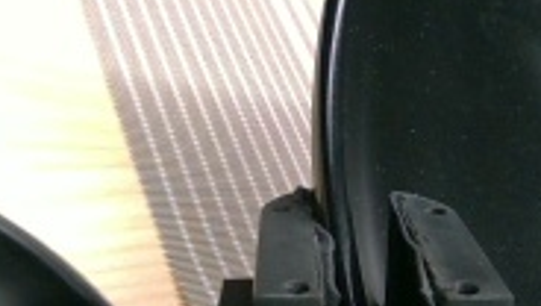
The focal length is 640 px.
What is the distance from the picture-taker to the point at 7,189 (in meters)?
0.225

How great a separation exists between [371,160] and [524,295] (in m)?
0.066

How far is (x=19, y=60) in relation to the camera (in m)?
0.265

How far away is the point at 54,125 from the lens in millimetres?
256

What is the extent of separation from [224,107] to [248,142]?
0.074 ft

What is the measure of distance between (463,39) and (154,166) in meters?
0.141

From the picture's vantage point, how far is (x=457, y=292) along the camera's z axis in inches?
2.96

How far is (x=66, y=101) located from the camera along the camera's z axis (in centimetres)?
26.8

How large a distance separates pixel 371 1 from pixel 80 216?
134mm

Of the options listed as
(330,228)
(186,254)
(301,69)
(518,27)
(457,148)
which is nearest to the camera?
(330,228)

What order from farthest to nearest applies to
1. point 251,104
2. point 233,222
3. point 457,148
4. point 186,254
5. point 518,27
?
point 251,104 > point 233,222 > point 186,254 > point 518,27 > point 457,148

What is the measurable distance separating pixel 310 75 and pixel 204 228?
0.548ft

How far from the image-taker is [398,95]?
0.171 metres

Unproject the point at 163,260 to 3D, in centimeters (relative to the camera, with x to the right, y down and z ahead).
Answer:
(-4.1, 4.2, 24.8)

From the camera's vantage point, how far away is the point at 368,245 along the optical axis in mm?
135

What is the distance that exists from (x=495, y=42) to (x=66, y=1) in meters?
0.197

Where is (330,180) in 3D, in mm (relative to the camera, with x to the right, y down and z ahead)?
(10, 4, 100)

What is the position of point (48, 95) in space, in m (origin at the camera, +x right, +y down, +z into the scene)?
(-0.089, -0.022, 0.264)

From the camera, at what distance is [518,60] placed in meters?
0.208

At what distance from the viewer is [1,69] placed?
25.7cm

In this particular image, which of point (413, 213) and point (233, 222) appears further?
point (233, 222)

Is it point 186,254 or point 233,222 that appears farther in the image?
point 233,222

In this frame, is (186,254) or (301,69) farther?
(301,69)
